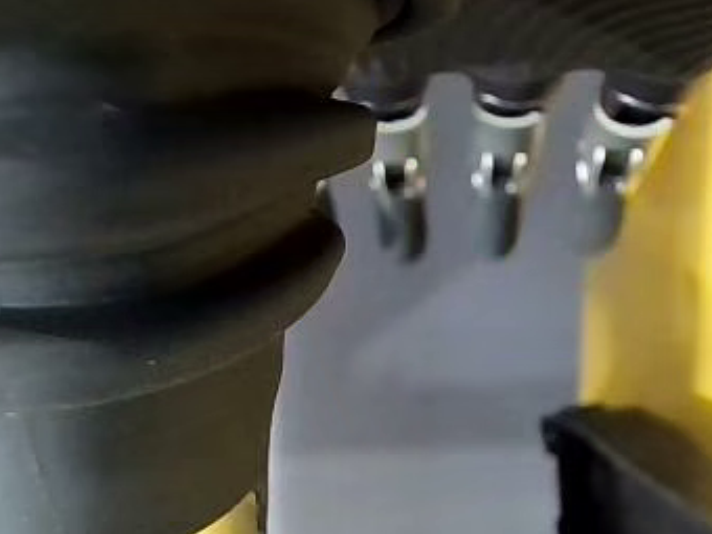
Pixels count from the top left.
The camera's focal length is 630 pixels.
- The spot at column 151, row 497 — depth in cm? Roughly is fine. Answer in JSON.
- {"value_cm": 8}
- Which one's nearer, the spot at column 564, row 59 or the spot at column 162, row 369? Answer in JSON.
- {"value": "spot at column 162, row 369"}
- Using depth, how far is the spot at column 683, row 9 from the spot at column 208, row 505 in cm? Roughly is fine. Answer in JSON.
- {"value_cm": 9}
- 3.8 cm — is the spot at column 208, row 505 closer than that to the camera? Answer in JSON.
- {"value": false}
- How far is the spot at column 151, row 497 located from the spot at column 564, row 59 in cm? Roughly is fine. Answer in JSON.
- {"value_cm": 8}
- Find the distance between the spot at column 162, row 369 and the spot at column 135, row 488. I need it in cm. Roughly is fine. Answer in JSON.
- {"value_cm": 2}
